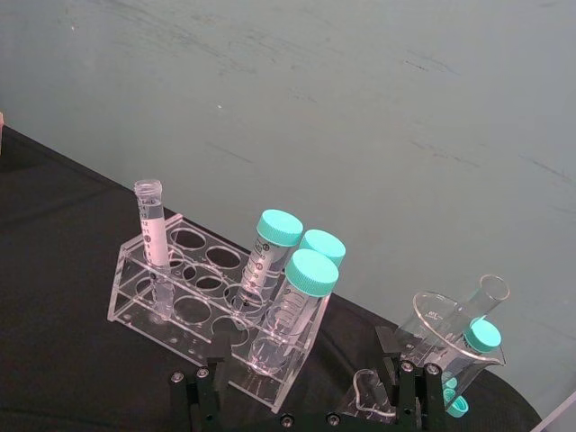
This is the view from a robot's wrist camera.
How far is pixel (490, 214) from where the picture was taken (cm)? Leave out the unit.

66.9

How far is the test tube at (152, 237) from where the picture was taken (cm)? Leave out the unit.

25.7

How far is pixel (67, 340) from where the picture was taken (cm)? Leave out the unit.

26.2

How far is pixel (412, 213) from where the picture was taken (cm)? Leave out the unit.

71.9

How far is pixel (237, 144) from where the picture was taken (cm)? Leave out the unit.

78.4

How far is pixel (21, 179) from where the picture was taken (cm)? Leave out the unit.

40.3

